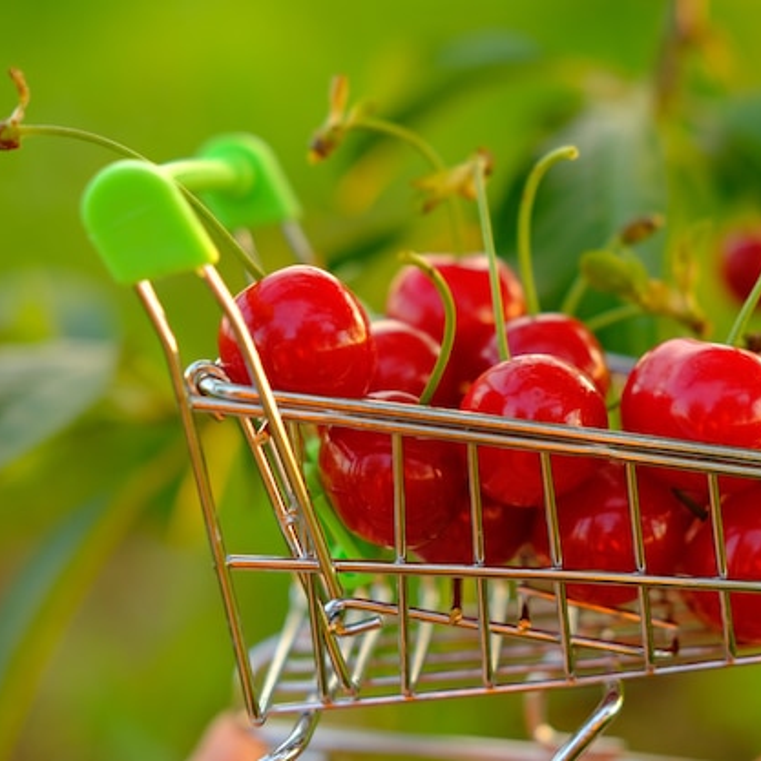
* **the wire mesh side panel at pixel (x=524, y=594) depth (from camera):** 254 mm
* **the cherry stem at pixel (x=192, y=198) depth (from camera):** 231 mm
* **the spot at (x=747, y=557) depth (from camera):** 242 mm
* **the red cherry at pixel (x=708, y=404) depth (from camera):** 231 mm
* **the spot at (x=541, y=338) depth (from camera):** 255 mm
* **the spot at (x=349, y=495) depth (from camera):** 238 mm
